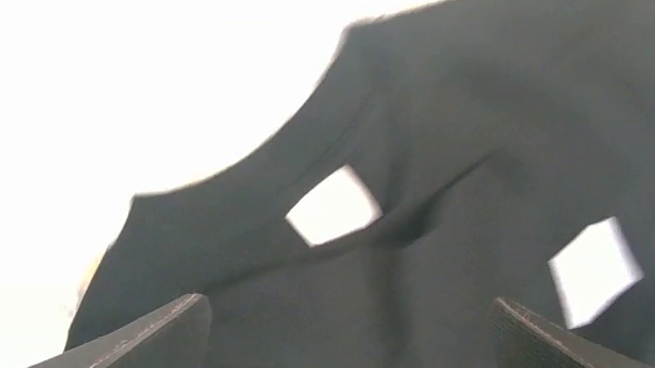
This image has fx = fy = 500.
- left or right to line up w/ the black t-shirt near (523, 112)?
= right
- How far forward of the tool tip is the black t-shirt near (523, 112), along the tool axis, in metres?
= 0.147
